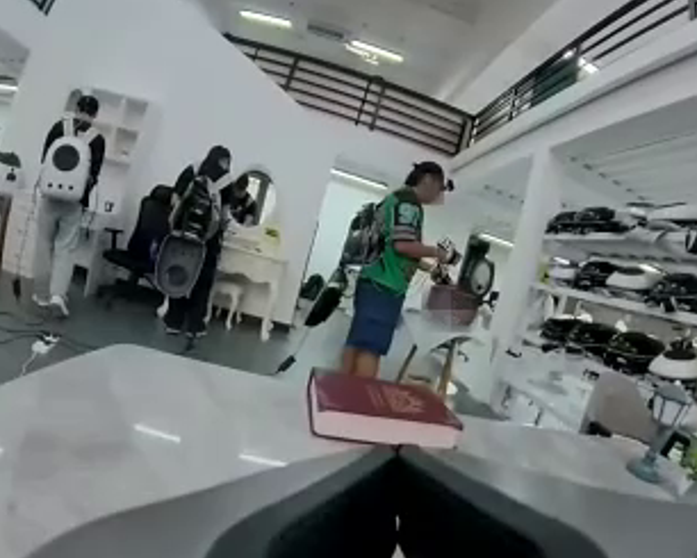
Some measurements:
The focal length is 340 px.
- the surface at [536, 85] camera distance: 3.22 m
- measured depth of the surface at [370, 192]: 5.47 m
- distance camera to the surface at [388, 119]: 4.69 m
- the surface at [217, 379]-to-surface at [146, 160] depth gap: 2.41 m
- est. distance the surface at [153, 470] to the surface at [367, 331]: 1.59 m
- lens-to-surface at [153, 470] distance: 0.28 m
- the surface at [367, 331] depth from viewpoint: 1.84 m
